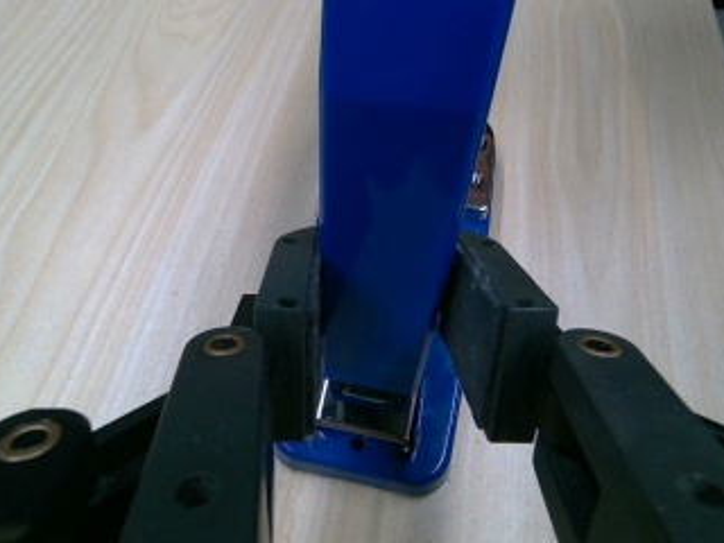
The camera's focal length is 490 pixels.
Which one is farther, camera-wise: the blue stapler at (397, 193) or pixel (612, 250)? Pixel (612, 250)
Estimate depth: pixel (532, 102). Around 20.7 centimetres
Estimate how far from the lens pixel (526, 478) is. Around 13.4 centimetres
What's the depth to pixel (458, 134)? Around 7.2 centimetres
Guess how far pixel (313, 166) is from the lens. Around 19.0 centimetres
